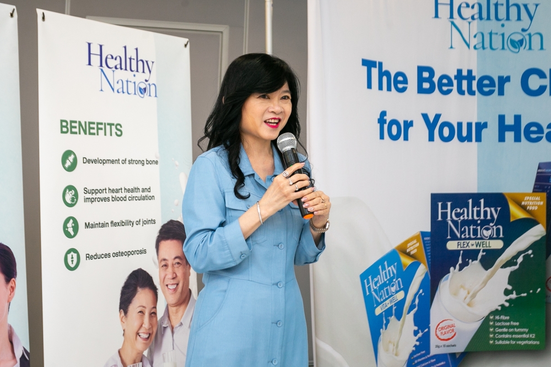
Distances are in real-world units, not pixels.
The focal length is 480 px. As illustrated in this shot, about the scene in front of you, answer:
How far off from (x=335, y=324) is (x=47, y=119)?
1.82 meters

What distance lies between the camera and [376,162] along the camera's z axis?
2.74 m

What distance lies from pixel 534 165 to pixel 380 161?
92 centimetres

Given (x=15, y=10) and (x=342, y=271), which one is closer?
(x=15, y=10)

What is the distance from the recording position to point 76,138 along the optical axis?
2188mm

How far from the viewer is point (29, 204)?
9.68 ft

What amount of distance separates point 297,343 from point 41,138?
1.43 metres

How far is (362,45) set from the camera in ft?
8.84

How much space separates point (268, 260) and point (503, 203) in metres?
1.93

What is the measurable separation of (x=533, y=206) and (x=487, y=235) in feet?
1.05

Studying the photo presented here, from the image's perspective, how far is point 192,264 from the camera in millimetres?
1361

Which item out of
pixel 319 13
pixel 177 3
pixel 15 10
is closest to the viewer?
pixel 15 10

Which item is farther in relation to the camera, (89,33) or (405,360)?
(405,360)

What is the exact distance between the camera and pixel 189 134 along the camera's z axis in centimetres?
263

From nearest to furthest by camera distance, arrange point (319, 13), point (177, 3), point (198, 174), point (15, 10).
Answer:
1. point (198, 174)
2. point (15, 10)
3. point (319, 13)
4. point (177, 3)

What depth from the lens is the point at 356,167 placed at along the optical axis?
2.72 metres

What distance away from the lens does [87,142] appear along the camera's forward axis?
2.23 metres

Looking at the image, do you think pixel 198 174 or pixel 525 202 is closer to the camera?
pixel 198 174

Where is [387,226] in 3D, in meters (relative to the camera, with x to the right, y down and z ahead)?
(0.64, 0.25, 2.75)

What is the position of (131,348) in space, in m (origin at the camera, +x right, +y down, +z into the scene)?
(-0.72, 0.82, 2.38)

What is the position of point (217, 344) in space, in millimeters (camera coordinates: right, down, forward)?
(-167, 462, 1371)

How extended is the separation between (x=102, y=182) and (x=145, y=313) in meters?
0.70

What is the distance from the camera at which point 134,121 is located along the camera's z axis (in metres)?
2.41
